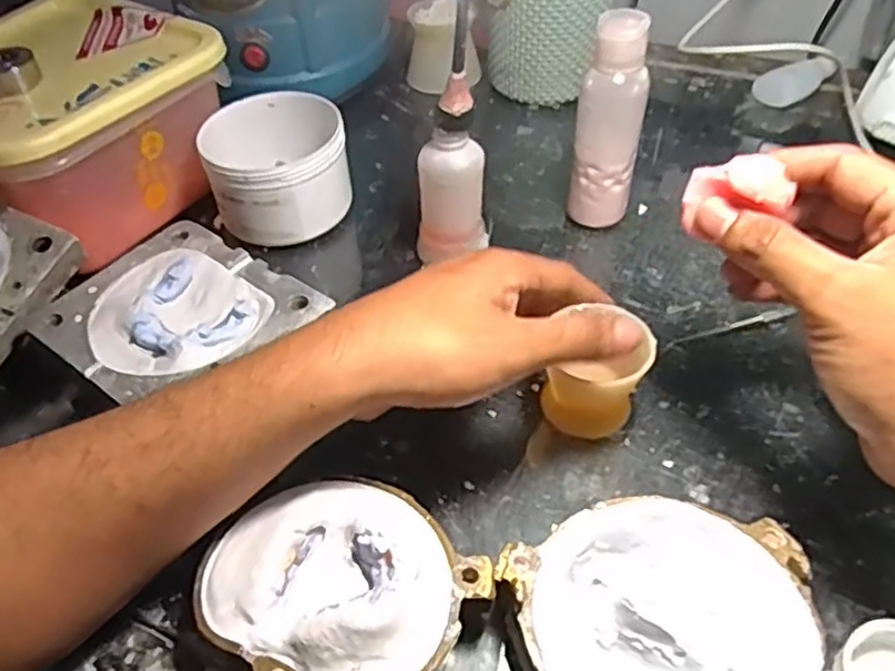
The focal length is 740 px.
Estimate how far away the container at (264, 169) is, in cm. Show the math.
Edges: (203, 167), (349, 167)
Physical span ≈ 9.7 cm
Span in the image = 349 - 203 = 146 px
Distance = focal length * physical span / span in the image = 740 * 9.7 / 146 = 49.2 cm
